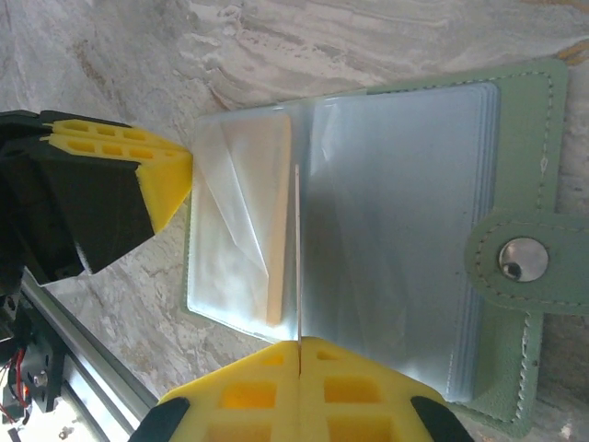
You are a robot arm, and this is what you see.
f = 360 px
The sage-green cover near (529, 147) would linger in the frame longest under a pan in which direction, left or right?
right
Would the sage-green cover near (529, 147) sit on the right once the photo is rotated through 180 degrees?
no
